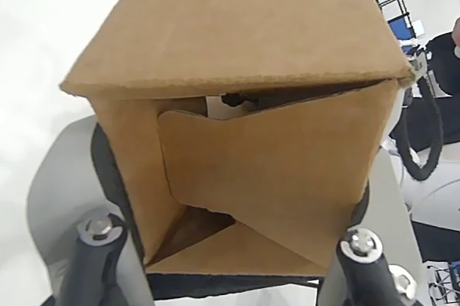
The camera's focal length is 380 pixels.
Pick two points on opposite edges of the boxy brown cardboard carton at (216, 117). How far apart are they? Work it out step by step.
True size: about 6.9 cm
Endpoints: (97, 117), (388, 117)
Size in the image = 388 - 97 = 291 px
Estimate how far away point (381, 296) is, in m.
0.076
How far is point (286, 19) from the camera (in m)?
0.096
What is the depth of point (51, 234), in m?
0.091
